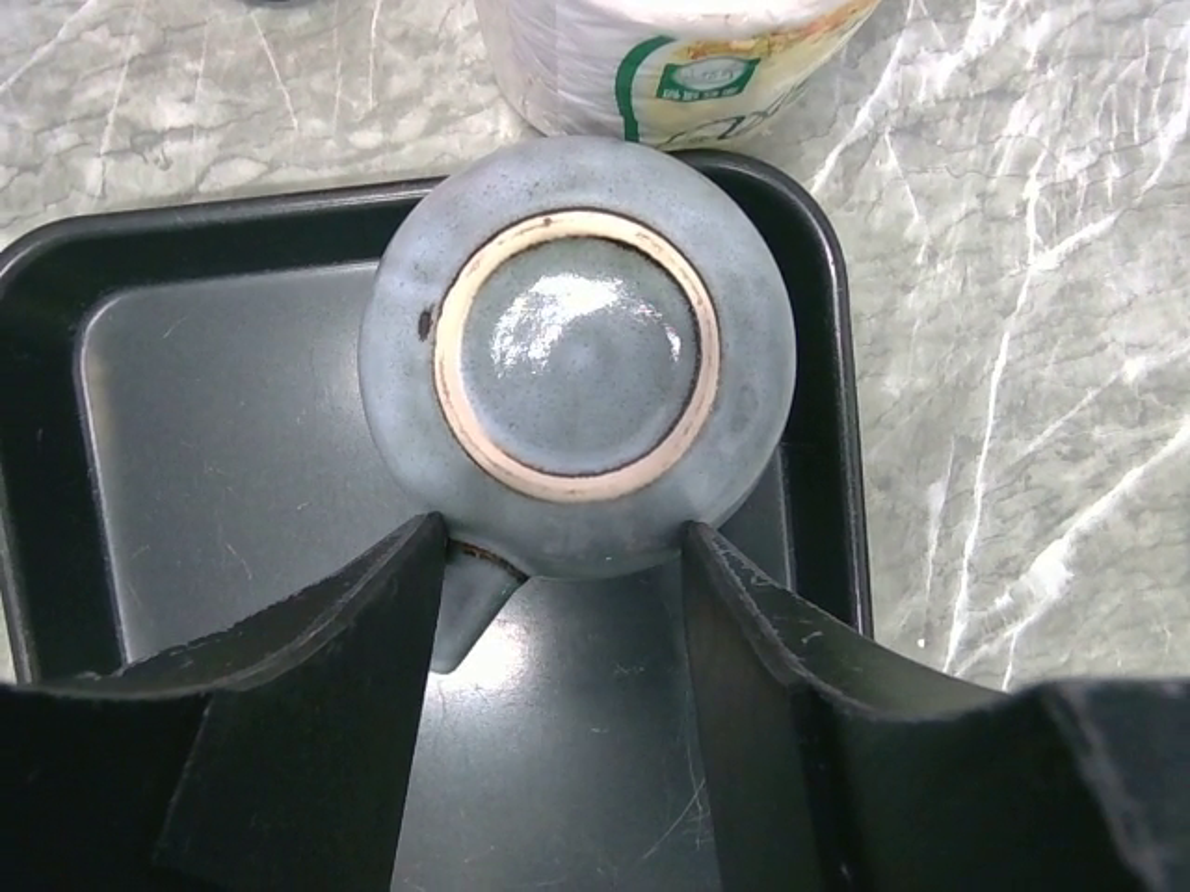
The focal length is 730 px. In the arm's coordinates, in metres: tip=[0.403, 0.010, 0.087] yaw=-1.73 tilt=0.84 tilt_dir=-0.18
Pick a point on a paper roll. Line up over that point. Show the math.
Paper roll: pixel (659, 73)
Where the gripper would land: (563, 537)
Offset right in the image ≈ 0.019 m
Offset up in the image ≈ 0.091 m
Image right, in the arm's axes = (cos(yaw), sin(yaw)) = (cos(-1.73), sin(-1.73)) = (-0.159, -0.987)
Image up, in the arm's axes = (-sin(yaw), cos(yaw)) = (0.987, -0.159)
Move = offset right × image right + offset up × image up = 0.019 × (-0.159, -0.987) + 0.091 × (0.987, -0.159) = (0.087, -0.033) m
New position = tip + move = (0.403, 0.010) + (0.087, -0.033) = (0.490, -0.023) m
Length of the move = √(0.087² + (-0.033)²) = 0.093 m
Lined up already (within 0.02 m)? 0.093 ≥ 0.02, so no
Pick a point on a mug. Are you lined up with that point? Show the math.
Mug: pixel (581, 363)
Where the gripper would land: (563, 537)
Offset right in the image ≈ 0.004 m
Offset up in the image ≈ 0.034 m
Image right, in the arm's axes = (cos(yaw), sin(yaw)) = (cos(-1.73), sin(-1.73)) = (-0.159, -0.987)
Image up, in the arm's axes = (-sin(yaw), cos(yaw)) = (0.987, -0.159)
Move = offset right × image right + offset up × image up = 0.004 × (-0.159, -0.987) + 0.034 × (0.987, -0.159) = (0.033, -0.009) m
New position = tip + move = (0.403, 0.010) + (0.033, -0.009) = (0.436, 0.001) m
Length of the move = √(0.033² + (-0.009)²) = 0.034 m
Lined up (within 0.02 m)? 0.034 ≥ 0.02, so no
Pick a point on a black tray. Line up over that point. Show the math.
Black tray: pixel (192, 472)
Where the gripper would land: (563, 537)
Offset right in the image ≈ -0.116 m
Offset up in the image ≈ 0.007 m
Image right, in the arm's axes = (cos(yaw), sin(yaw)) = (cos(-1.73), sin(-1.73)) = (-0.159, -0.987)
Image up, in the arm's axes = (-sin(yaw), cos(yaw)) = (0.987, -0.159)
Move = offset right × image right + offset up × image up = -0.116 × (-0.159, -0.987) + 0.007 × (0.987, -0.159) = (0.025, 0.113) m
New position = tip + move = (0.403, 0.010) + (0.025, 0.113) = (0.428, 0.123) m
Length of the move = √(0.025² + 0.113²) = 0.116 m
Lined up already (within 0.02 m)? 0.116 ≥ 0.02, so no
